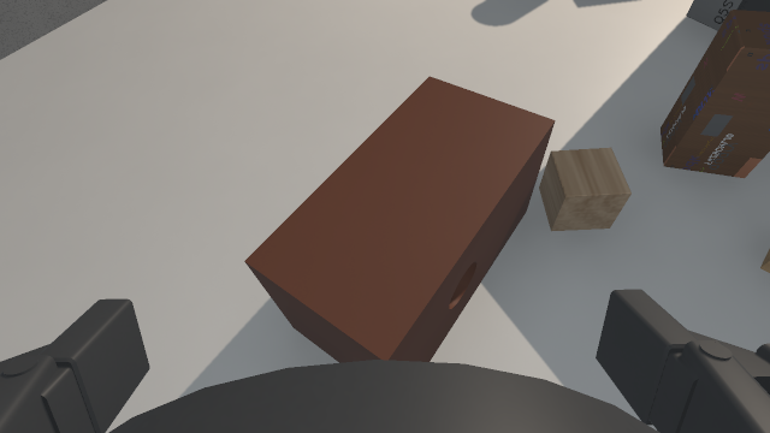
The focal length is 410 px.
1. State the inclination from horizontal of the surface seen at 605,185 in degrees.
0
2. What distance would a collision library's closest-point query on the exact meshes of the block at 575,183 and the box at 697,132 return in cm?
4
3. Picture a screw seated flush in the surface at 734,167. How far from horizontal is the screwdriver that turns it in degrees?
0
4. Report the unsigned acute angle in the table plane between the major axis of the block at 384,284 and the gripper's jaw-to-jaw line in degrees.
52
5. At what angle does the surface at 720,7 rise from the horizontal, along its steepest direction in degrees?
90
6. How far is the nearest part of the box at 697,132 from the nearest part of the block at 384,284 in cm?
8
